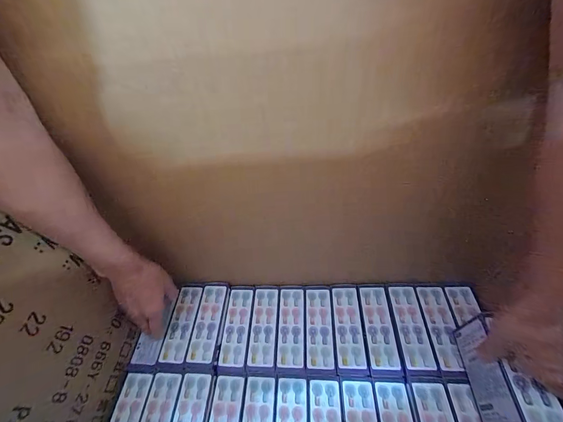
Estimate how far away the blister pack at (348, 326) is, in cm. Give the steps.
Opposite edges: (341, 287), (354, 375)
True span: about 14.4 cm
Apparent span = sqrt((354 - 341)^2 + (375 - 287)^2) = 89 px
Focal length: about 260 px
Distance = focal length * true span / apparent span = 260 * 14.4 / 89 = 42.1 cm
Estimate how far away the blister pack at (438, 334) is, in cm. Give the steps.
Opposite edges: (429, 287), (456, 372)
True span: about 13.8 cm
Apparent span = sqrt((456 - 429)^2 + (372 - 287)^2) = 89 px
Distance = focal length * true span / apparent span = 260 * 13.8 / 89 = 40.3 cm
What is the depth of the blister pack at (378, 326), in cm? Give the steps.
Opposite edges: (372, 286), (387, 376)
True span: about 14.4 cm
Apparent span = sqrt((387 - 372)^2 + (376 - 286)^2) = 91 px
Distance = focal length * true span / apparent span = 260 * 14.4 / 91 = 41.1 cm
